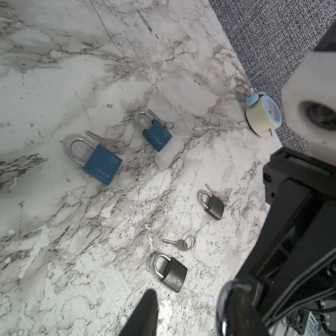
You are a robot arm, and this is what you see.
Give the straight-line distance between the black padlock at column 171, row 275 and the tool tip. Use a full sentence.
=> The black padlock at column 171, row 275 sits 19.7 centimetres from the gripper's fingertips.
